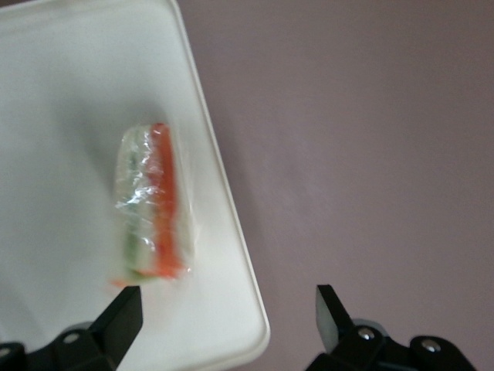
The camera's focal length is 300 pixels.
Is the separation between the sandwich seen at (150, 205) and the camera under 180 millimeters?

No

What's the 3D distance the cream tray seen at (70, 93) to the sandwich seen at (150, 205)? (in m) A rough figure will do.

0.13 meters

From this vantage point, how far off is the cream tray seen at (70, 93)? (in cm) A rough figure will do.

26 centimeters

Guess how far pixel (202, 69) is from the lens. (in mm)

271 millimeters

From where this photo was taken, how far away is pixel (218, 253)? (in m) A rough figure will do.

0.30 meters

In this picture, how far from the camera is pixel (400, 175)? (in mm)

304 millimeters

